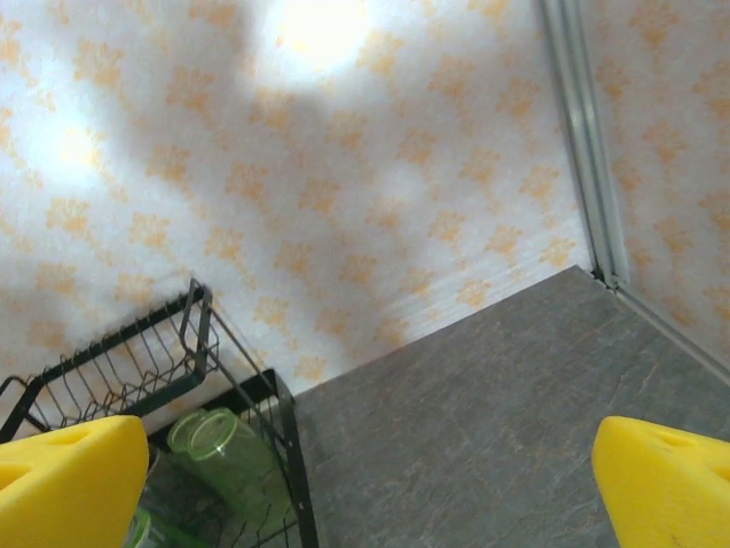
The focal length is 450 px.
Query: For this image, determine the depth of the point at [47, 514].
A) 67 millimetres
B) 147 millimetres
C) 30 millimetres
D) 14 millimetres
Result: A)
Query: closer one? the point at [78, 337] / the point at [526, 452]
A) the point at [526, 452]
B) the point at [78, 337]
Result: A)
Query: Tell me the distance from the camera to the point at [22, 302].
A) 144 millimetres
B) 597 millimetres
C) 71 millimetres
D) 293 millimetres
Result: B)
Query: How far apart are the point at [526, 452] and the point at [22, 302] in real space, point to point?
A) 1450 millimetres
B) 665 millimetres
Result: B)
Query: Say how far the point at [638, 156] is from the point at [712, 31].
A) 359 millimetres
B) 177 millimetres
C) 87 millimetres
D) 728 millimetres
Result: B)
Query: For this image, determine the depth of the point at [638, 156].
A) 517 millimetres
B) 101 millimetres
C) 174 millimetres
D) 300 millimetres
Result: A)
